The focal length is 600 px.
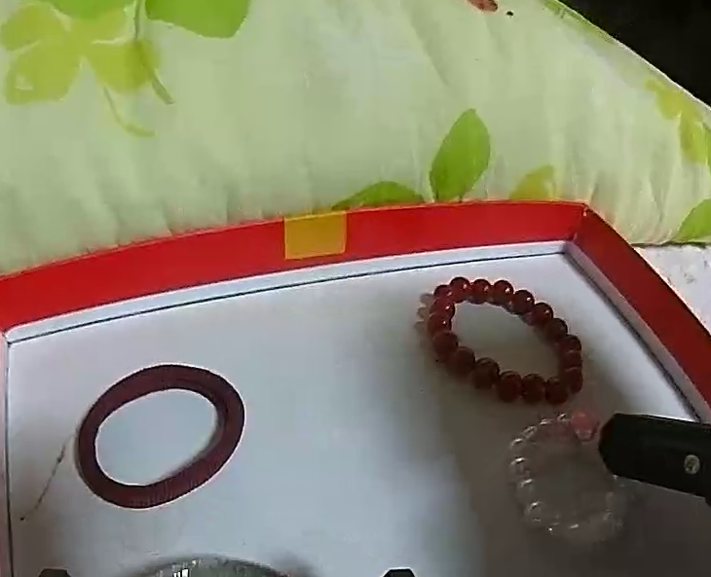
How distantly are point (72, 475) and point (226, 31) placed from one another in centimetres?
16.7

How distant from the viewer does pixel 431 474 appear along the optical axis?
0.17 m

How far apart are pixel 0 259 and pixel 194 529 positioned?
0.11m

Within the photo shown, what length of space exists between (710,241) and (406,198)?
0.24 m

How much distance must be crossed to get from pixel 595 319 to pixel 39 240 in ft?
0.73

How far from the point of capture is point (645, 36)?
861 mm

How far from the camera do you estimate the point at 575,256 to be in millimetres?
282

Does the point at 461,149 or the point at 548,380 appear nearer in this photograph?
the point at 548,380

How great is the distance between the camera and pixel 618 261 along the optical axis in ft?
0.86

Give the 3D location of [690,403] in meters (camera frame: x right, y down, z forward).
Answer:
(0.145, 0.039, 0.225)

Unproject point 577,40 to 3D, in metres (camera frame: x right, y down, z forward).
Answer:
(0.119, -0.132, 0.279)

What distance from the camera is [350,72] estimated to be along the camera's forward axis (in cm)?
22.2

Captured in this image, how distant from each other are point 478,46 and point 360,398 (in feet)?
0.53

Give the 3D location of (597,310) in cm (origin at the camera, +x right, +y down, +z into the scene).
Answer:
(10.9, 0.5, 25.5)

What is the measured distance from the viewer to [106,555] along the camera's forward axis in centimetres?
13.7

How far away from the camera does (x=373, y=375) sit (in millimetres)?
201

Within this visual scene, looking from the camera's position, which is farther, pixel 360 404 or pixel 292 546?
pixel 360 404

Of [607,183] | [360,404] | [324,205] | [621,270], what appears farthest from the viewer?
[607,183]

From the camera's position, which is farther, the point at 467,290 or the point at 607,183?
the point at 607,183

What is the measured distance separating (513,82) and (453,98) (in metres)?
0.04

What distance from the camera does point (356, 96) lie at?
0.730 feet

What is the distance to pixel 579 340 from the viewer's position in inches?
9.32

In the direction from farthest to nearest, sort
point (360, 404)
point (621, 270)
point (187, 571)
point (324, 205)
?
point (621, 270), point (324, 205), point (360, 404), point (187, 571)
